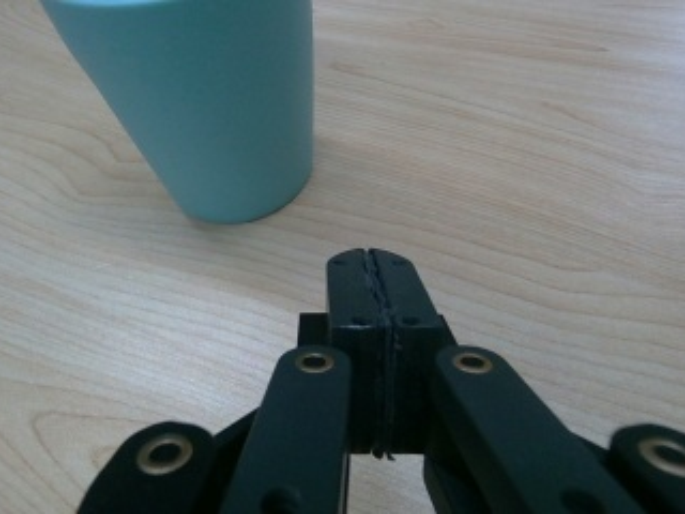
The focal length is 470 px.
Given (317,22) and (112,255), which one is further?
(317,22)

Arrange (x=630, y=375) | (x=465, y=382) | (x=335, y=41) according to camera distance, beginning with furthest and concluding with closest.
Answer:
(x=335, y=41) → (x=630, y=375) → (x=465, y=382)

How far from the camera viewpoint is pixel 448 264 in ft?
0.61

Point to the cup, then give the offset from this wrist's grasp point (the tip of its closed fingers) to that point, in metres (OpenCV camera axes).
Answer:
(195, 97), offset (-0.051, -0.056, 0.030)

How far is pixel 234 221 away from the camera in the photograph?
7.90 inches

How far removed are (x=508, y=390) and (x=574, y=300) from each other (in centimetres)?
12.5

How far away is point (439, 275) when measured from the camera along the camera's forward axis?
183mm

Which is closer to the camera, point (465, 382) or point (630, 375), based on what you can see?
point (465, 382)

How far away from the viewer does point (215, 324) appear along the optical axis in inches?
6.91

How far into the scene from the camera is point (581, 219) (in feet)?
0.64

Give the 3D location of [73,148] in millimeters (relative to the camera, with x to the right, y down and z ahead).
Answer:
(-141, -57, 238)

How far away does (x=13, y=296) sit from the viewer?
0.614ft

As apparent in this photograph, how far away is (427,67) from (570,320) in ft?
0.53

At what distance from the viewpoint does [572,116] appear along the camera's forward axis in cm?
23.1

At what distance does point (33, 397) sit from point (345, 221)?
136mm

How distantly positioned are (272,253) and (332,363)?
125 mm

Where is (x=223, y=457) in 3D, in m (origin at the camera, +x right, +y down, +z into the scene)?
(-0.016, 0.026, 0.060)

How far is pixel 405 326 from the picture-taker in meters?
0.08
